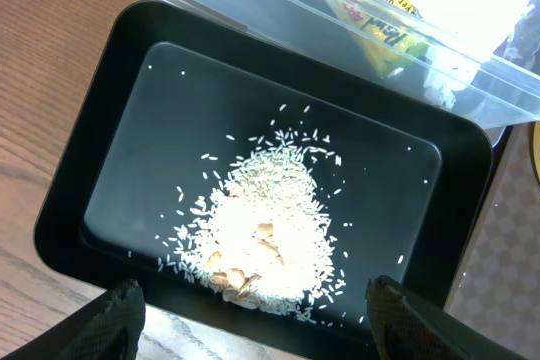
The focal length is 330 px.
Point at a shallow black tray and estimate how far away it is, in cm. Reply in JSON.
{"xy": [160, 111], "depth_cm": 24.6}
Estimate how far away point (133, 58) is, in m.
0.236
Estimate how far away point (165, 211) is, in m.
0.244
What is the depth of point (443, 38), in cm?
15.7
